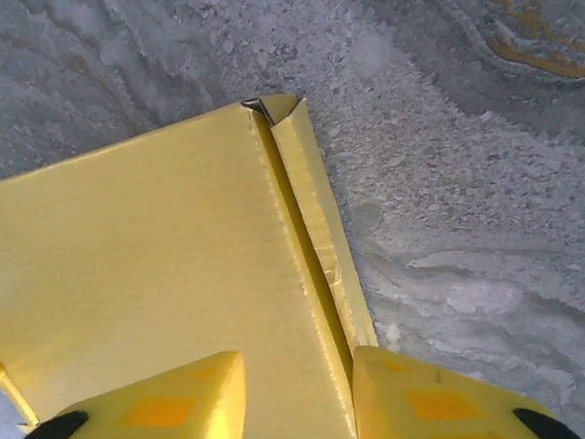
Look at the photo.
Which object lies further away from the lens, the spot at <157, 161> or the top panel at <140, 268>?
I think the top panel at <140, 268>.
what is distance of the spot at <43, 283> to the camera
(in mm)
It's 164 millimeters away.
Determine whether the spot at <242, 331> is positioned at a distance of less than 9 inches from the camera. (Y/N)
Y
